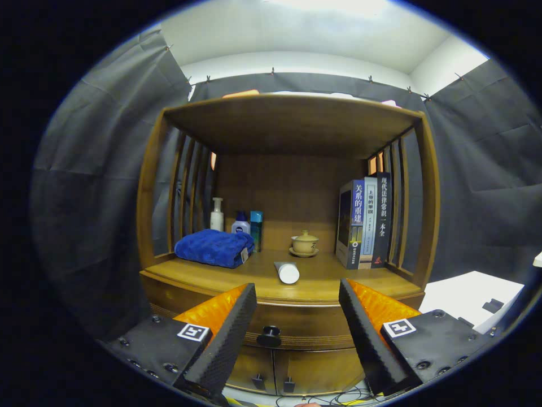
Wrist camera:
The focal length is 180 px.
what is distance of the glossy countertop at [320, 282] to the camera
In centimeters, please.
31.6 centimeters.
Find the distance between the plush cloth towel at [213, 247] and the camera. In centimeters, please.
40.1 centimeters.
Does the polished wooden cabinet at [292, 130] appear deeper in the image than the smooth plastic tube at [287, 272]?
Yes.
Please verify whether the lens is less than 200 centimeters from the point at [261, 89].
Yes.
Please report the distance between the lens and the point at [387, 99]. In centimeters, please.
98.7 centimeters.
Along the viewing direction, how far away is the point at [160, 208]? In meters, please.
0.962 meters.
